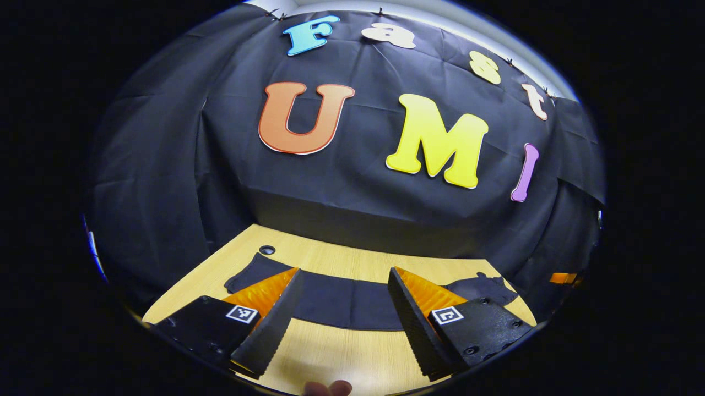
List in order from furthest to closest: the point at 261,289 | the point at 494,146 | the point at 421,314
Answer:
the point at 494,146
the point at 261,289
the point at 421,314

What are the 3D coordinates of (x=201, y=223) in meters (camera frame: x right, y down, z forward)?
(-0.663, 0.113, 0.562)

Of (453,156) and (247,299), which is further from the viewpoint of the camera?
(453,156)

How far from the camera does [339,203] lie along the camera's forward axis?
54.9cm

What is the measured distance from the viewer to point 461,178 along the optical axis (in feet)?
1.598

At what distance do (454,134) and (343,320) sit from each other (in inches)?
25.62

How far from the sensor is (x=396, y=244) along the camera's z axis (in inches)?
24.52

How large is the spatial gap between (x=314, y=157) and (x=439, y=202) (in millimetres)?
426

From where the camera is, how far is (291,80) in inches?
16.79

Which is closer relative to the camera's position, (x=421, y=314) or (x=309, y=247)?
(x=421, y=314)

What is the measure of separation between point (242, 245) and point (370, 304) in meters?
0.456

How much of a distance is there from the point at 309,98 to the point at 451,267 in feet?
2.901

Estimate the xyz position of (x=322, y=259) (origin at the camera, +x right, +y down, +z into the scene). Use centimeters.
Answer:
(-9.5, 22.0, 54.6)

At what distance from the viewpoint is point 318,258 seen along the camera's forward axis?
545 mm

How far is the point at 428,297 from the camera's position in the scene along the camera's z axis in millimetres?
89

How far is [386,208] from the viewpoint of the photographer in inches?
21.52

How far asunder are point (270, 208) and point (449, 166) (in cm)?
63.1

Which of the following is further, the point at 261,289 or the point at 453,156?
the point at 453,156

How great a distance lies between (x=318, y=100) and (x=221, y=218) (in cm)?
65.9

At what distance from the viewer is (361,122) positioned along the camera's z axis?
0.460 m

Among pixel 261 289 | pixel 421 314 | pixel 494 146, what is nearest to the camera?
pixel 421 314

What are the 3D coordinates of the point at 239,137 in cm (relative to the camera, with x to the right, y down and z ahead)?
(-40.3, -26.0, 50.5)

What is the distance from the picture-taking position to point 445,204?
1.715ft
